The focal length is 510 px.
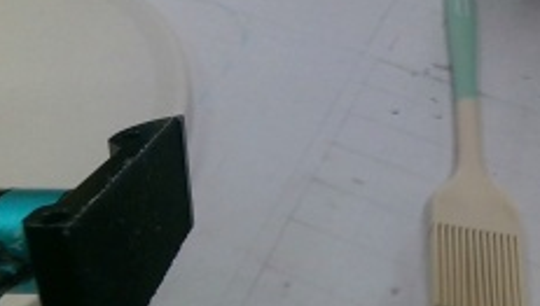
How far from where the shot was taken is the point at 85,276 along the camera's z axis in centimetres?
7.1

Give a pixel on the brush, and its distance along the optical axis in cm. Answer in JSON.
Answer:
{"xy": [471, 190], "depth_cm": 18.5}

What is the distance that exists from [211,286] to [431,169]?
0.094 meters

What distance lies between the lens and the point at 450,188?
0.186 m

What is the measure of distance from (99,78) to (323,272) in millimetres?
118

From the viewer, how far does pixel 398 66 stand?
237 mm

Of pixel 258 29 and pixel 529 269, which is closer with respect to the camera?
pixel 529 269

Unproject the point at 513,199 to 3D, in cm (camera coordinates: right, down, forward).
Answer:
(9.5, 1.9, 18.8)

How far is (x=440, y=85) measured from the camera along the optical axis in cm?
23.0

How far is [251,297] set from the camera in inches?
6.52

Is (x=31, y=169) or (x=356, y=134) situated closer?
(x=31, y=169)

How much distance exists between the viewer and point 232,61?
0.778 feet

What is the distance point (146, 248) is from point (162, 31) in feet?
0.538

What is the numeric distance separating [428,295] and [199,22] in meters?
0.168

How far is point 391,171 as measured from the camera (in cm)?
19.7

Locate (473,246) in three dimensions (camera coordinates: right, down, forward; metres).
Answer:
(0.071, 0.033, 0.171)

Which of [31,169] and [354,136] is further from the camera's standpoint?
[354,136]

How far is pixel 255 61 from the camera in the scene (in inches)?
9.35
